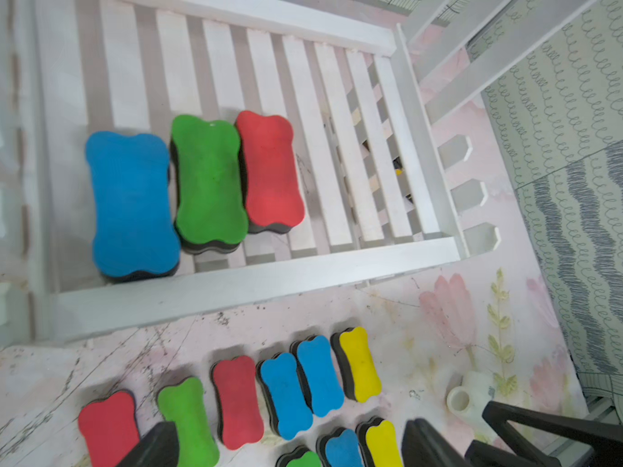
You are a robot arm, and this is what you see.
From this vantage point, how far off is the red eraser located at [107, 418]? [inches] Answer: 9.2
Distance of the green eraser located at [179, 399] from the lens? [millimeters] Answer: 257
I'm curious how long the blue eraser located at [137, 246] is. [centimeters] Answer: 6.9
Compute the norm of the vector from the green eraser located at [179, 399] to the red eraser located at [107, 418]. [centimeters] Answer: 5.3
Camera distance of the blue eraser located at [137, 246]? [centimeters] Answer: 14.5
